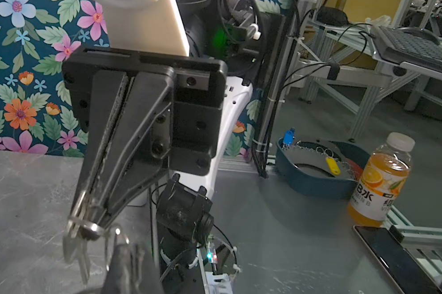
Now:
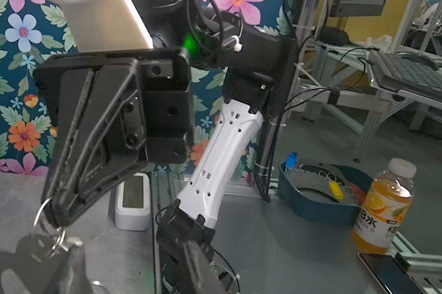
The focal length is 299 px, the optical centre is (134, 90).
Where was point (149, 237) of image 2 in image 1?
[147, 212]
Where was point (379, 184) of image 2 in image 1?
[376, 158]
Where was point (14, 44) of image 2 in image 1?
[8, 18]
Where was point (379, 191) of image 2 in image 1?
[376, 165]
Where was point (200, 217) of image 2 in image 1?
[202, 188]
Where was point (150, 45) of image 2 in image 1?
moved
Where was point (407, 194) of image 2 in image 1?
[404, 168]
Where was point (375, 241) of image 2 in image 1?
[370, 214]
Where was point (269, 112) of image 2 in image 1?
[266, 87]
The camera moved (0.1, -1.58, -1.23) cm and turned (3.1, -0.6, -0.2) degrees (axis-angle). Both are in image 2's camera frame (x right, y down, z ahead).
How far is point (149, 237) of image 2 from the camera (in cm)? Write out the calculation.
Match in image 1: (147, 212)
Lens distortion: small, but non-square pixels can throw off triangulation
Depth by eye ~ 62.9 cm
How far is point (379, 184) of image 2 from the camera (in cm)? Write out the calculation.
Match in image 1: (376, 158)
Lens distortion: small, but non-square pixels can throw off triangulation
Depth by eye ~ 60.8 cm
